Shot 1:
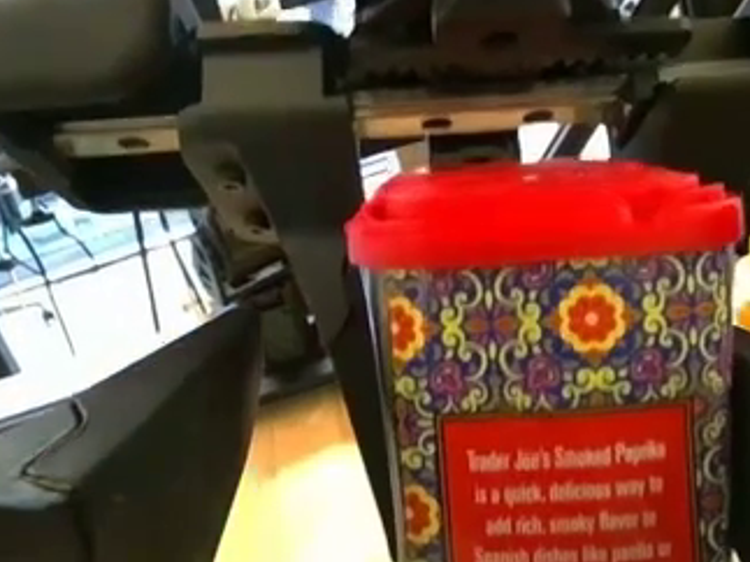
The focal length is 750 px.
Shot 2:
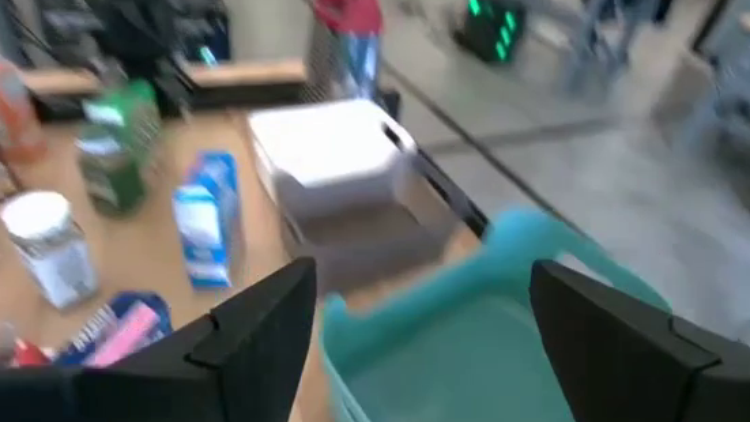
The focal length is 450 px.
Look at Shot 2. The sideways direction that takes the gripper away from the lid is right.
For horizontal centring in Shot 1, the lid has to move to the left.
